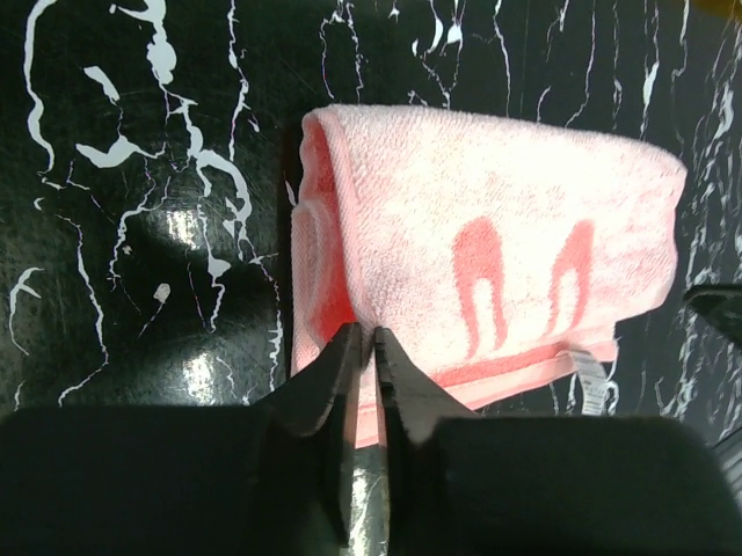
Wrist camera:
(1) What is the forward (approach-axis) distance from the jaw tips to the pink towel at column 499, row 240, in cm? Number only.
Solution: 6.7
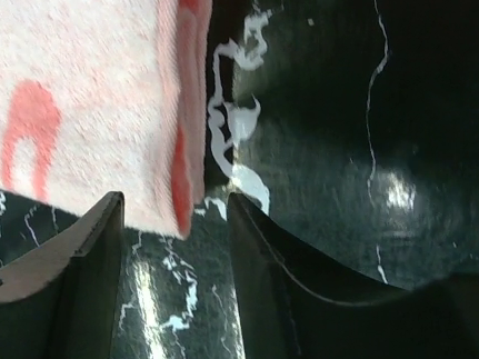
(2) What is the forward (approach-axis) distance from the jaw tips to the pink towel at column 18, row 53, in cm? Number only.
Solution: 7.6
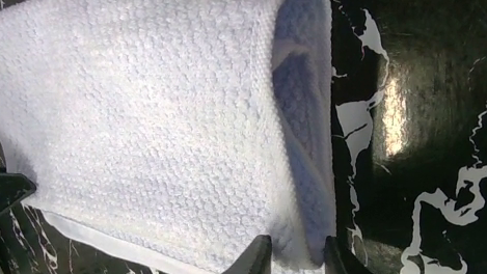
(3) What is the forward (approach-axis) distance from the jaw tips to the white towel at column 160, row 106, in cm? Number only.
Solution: 4.4
